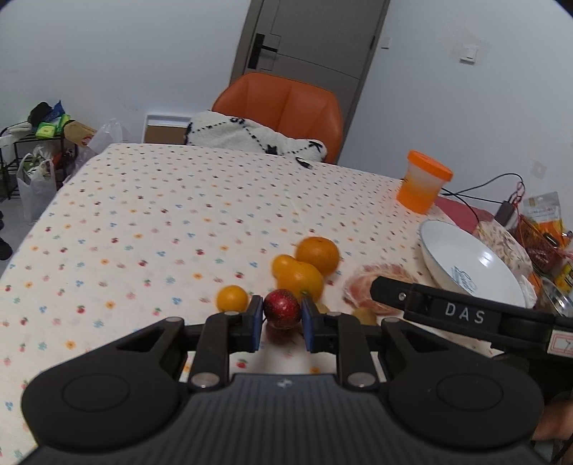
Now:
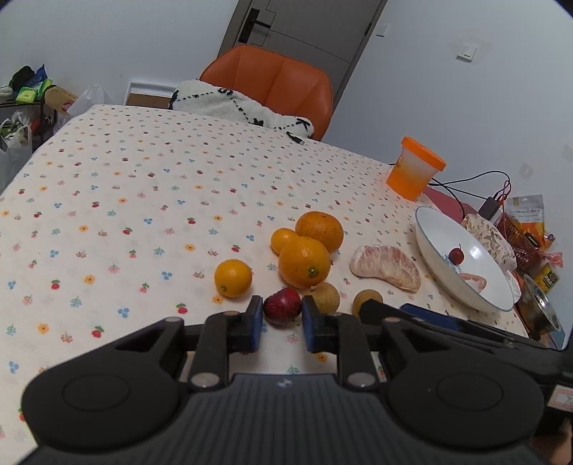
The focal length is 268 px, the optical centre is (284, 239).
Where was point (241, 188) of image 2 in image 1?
[247, 218]
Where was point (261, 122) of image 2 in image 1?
[275, 148]
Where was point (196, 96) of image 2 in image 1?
[209, 126]
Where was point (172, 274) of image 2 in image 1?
[182, 300]
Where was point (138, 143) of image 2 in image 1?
[152, 181]
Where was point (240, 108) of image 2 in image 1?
[253, 136]
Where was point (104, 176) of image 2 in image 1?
[121, 213]
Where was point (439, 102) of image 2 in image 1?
[448, 109]
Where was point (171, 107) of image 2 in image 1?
[186, 140]
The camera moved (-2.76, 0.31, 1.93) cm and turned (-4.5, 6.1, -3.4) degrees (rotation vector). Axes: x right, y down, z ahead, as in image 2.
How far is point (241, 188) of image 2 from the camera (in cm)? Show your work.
Same point in image 1: (247, 218)
Lens distortion: small
Without the rotation = (247, 218) rotated by (4.5, -6.1, 3.4) degrees = (219, 193)
Parallax in x = 219 - 241 = -22 px
Pixels from centre = 219 - 284 = -65 px
Depth = (focal length * move right - pixels from centre * move ahead) / parallax = (268 * (-2.76) - (-65) * 1.93) / (-22) = (-739.68 - (-125.45)) / (-22) = -614.23 / (-22) = 27.9 cm
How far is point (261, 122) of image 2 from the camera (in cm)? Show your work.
Same point in image 1: (275, 148)
Lens distortion: too large to triangulate
Depth by eye ≈ 79.5 cm
